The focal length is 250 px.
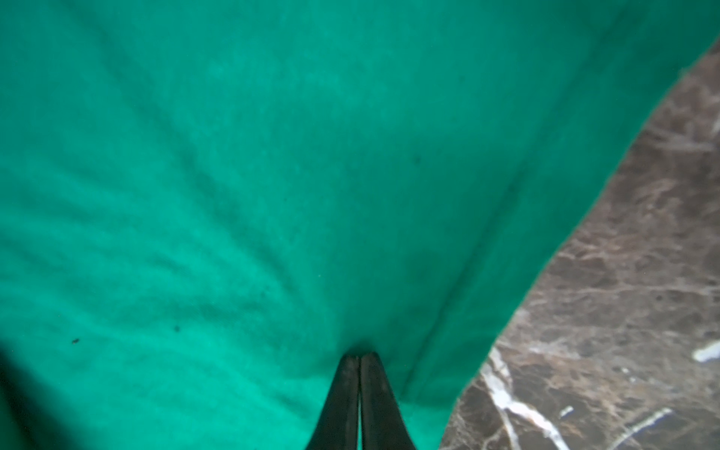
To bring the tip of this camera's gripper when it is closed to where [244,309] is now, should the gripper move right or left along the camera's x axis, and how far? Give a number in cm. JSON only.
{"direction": "left", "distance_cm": 4.1}

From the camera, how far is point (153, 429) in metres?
0.111

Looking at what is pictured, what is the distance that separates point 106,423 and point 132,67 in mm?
138

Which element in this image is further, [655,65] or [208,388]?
[208,388]

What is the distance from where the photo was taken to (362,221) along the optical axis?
0.079 m

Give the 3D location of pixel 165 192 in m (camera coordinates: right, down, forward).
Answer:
(-0.062, -0.009, 0.081)

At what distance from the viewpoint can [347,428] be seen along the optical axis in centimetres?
6.3

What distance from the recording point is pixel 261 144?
2.92 inches

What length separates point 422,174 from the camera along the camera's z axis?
0.075 meters

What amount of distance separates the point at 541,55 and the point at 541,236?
0.047 metres

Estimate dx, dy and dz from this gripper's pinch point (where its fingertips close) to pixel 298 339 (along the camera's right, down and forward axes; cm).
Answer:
(-2.3, -1.1, -0.3)

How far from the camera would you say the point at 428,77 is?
0.067 metres

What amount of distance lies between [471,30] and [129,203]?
11.3 centimetres

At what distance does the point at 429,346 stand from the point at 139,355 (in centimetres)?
11.3

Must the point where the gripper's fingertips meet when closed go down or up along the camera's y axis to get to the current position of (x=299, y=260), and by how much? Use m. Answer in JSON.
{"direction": "up", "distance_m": 0.039}

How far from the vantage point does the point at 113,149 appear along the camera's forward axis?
7.8 centimetres

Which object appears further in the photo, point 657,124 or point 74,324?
point 74,324

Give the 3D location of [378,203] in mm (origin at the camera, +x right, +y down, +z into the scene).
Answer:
(6, -6, 78)

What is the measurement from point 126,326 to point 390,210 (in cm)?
10.7

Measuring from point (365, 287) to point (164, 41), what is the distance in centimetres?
8.8

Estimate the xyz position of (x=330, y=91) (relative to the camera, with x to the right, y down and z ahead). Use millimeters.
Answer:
(-8, -34, 69)

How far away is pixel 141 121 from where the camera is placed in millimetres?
75

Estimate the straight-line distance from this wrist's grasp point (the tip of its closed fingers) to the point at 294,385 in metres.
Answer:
0.028

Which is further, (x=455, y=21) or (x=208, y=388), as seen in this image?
(x=208, y=388)

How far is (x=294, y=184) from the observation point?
0.253 feet
